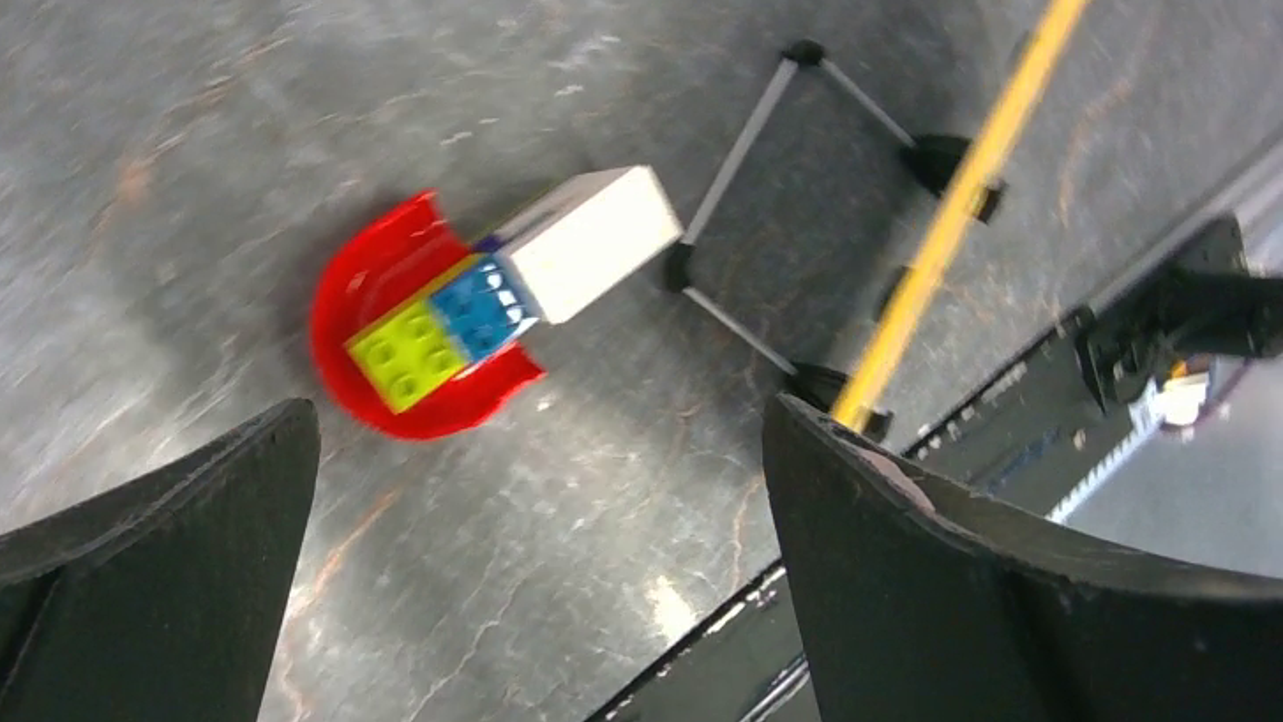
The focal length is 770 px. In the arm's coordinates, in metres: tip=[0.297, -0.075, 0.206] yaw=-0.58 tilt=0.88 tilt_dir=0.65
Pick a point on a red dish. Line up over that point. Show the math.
Red dish: at (450, 408)
Spot straight below the gripper: (390, 343)
Gap right in the image ≈ 0.030 m
Gap up in the image ≈ -0.032 m
Image right, in the arm's axes = (cos(yaw), sin(yaw)) = (cos(-0.58), sin(-0.58)) = (0.836, -0.548)
Image up, in the arm's axes = (-sin(yaw), cos(yaw)) = (0.548, 0.836)
Move = gap right × image right + gap up × image up = 0.030 × (0.836, -0.548) + (-0.032) × (0.548, 0.836) = (0.008, -0.043) m
Goal = tip + move = (0.297, -0.075) + (0.008, -0.043) = (0.305, -0.118) m
Distance to move = √(0.008² + (-0.043)²) = 0.044 m
Lined up before moving (within 0.02 m)? 0.044 ≥ 0.02, so no
